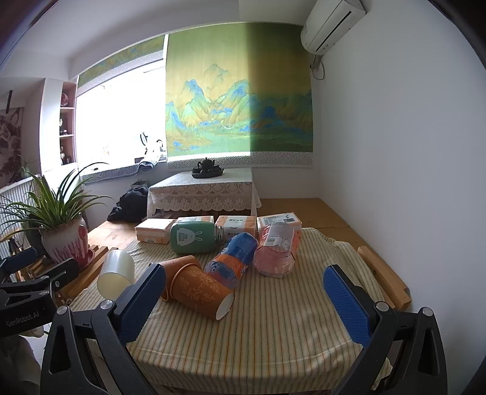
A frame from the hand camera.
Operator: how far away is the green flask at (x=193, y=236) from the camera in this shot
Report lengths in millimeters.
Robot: It's roughly 405 millimeters from the lens.
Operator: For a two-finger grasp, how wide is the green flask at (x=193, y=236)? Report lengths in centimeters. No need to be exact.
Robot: Probably around 7 centimeters.
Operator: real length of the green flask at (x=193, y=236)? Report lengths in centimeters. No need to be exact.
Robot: It's about 12 centimeters long.
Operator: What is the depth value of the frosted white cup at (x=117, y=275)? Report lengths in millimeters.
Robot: The camera is 250 millimeters from the frosted white cup at (x=117, y=275).
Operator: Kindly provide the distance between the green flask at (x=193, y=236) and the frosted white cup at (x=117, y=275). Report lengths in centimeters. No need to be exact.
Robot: About 19 centimeters, straight-line.
